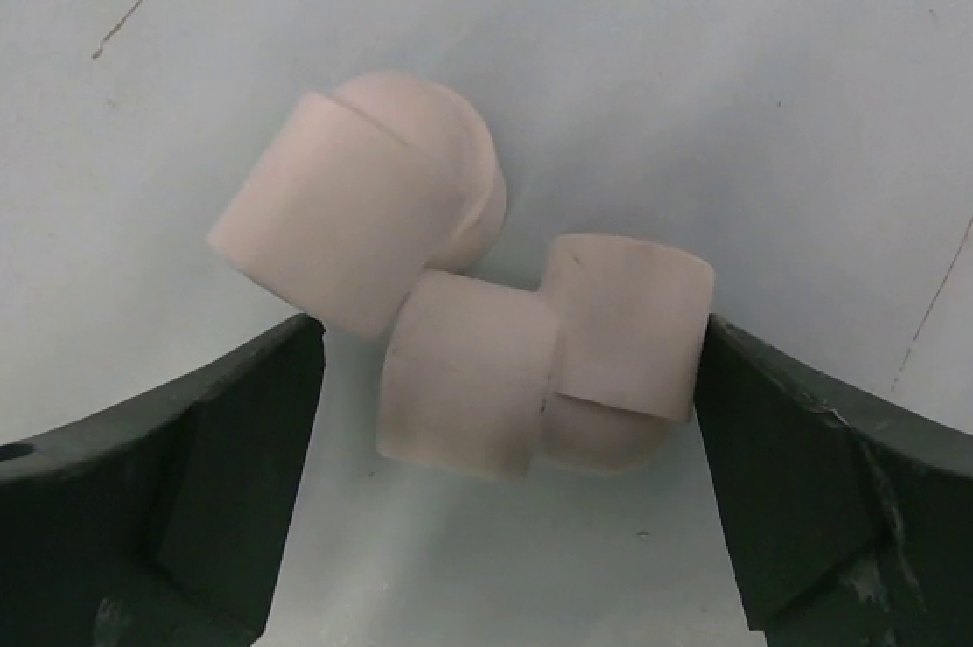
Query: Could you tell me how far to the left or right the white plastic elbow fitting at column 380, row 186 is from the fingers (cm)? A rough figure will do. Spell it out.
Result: Left two centimetres.
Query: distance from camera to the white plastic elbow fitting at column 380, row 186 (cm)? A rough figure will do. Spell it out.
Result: Eleven centimetres.
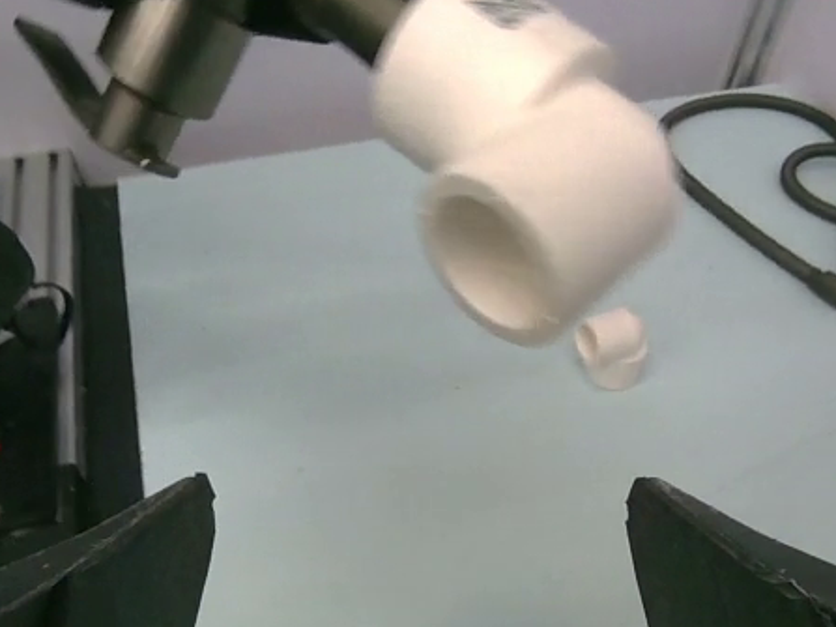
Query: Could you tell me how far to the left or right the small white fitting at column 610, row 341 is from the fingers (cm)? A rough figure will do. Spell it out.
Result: Right twelve centimetres.
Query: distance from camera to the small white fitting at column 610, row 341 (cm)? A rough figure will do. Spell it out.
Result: Forty-seven centimetres.
